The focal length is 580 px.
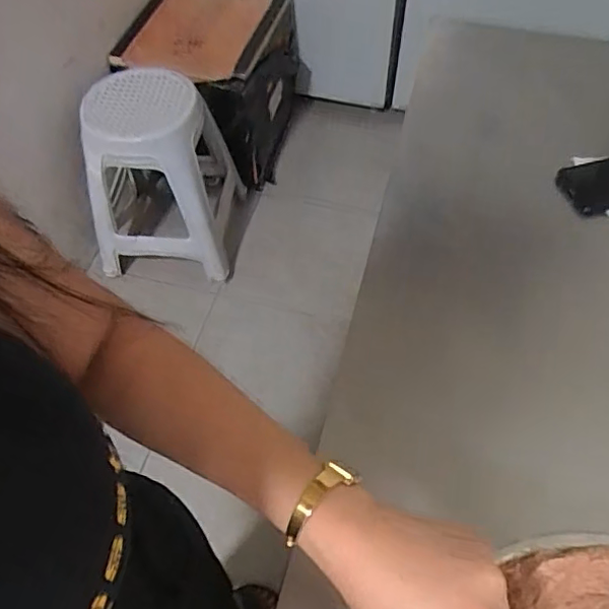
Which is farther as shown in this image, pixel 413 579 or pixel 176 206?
pixel 176 206

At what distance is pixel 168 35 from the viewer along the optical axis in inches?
65.65

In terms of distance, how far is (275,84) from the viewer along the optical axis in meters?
1.858

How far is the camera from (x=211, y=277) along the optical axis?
163.9 centimetres

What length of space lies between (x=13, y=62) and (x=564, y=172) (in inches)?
50.08

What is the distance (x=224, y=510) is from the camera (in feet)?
3.865

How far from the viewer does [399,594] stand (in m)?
0.295

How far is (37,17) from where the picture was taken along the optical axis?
1309mm

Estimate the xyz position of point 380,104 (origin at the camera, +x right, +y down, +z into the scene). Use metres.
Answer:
(0.268, -0.710, 2.048)

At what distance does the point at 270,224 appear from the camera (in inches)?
70.74

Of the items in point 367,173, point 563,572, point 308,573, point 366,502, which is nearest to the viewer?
point 366,502

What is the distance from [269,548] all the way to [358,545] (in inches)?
36.77

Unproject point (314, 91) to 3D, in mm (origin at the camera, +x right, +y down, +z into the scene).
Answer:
(35, -772, 2098)

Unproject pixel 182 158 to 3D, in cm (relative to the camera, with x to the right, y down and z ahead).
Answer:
(-29.6, -35.2, 139.8)

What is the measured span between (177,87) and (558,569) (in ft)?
4.682

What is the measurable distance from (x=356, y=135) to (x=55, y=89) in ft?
3.000

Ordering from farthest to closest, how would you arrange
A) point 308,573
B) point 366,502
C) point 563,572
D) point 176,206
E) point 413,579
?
point 176,206 → point 308,573 → point 563,572 → point 366,502 → point 413,579

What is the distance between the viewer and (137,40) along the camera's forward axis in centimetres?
162.0

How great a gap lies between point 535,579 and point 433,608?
138mm

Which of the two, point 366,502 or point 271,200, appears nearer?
point 366,502

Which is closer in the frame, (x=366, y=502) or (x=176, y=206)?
(x=366, y=502)

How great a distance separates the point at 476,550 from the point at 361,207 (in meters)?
1.465

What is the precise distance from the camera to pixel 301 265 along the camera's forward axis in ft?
5.568
